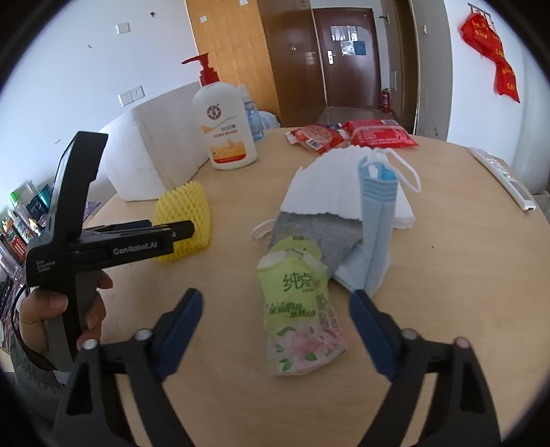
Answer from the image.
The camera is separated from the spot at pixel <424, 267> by 14.7 cm.
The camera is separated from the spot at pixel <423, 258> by 15.2 cm.
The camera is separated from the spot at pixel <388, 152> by 28.7 cm.
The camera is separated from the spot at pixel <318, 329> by 11.0 cm.
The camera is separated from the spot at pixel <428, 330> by 11.0 cm.
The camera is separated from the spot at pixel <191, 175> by 33.9 cm.
